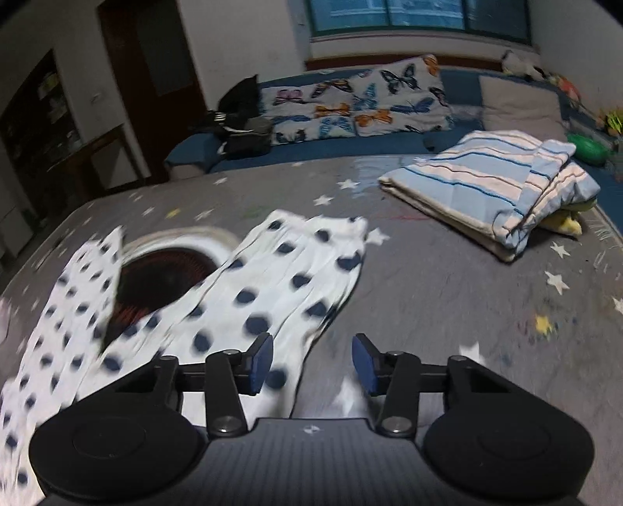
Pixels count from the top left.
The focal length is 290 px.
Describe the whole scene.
A black two-fingered gripper faces a grey surface decorated with stars, where a white cloth with dark spots lies spread out beside a round, dark-centred object. A folded striped blanket rests farther back on the right. Behind them are a blue sofa with butterfly-patterned cushions, a dark door and a window.

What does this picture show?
It shows a gripper's view of a living room, with a spotted cloth and a folded striped blanket on a grey, star-patterned surface in front of a blue sofa.

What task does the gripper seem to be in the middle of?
It appears to be folding or tidying cloths laid out on the grey surface.

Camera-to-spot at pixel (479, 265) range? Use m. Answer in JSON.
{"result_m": 0.245}

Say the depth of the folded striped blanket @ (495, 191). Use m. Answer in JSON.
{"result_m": 0.252}

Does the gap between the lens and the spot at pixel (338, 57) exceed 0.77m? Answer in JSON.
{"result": true}

